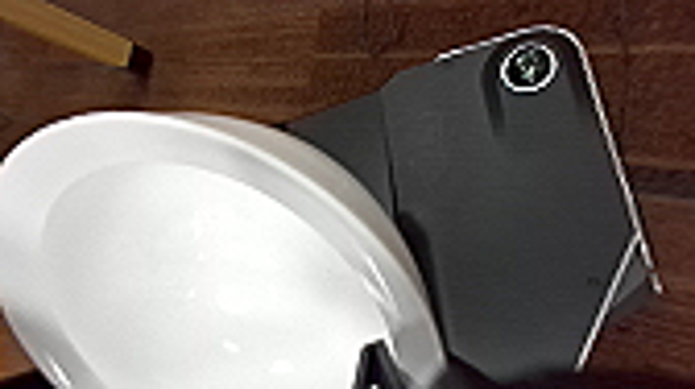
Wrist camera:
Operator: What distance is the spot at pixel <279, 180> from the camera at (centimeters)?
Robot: around 11.6 centimeters
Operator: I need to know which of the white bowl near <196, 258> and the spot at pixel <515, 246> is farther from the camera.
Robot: the spot at pixel <515, 246>
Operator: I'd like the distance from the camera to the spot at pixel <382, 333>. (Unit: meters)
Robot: around 0.143 meters
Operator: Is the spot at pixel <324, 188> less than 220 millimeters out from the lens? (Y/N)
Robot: Y
